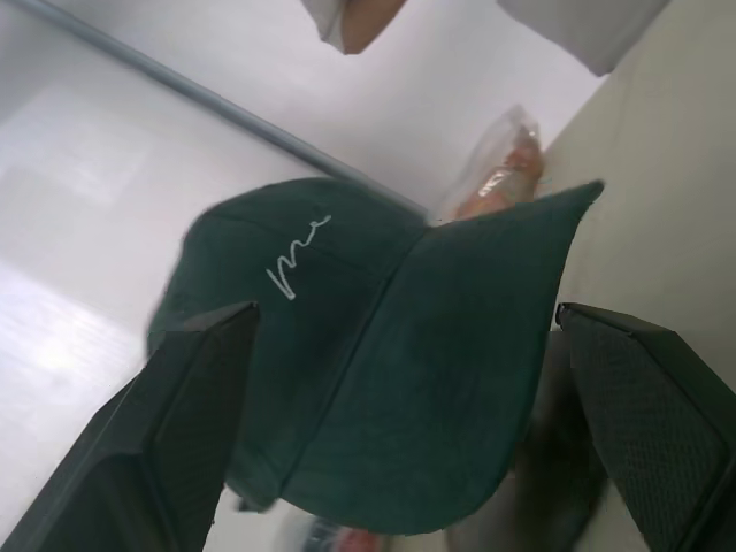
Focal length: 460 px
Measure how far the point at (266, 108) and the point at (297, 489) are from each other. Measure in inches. about 34.0 in
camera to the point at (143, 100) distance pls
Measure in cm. about 85.2 cm
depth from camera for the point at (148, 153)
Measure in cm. about 82.6 cm
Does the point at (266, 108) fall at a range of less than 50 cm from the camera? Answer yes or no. no
